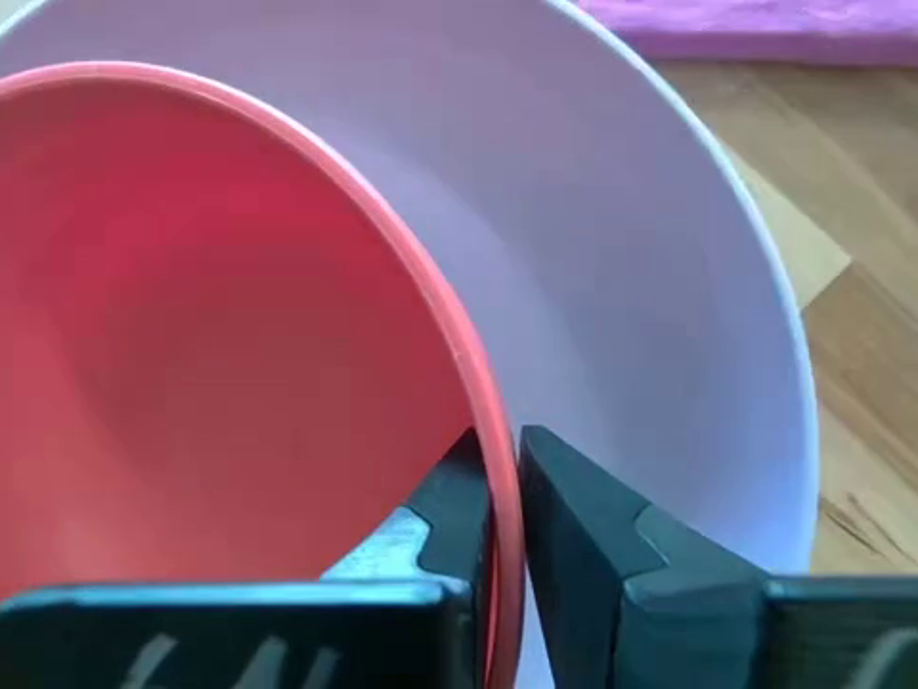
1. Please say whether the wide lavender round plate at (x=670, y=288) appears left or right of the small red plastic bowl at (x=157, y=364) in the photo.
right
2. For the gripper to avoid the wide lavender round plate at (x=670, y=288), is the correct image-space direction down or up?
down
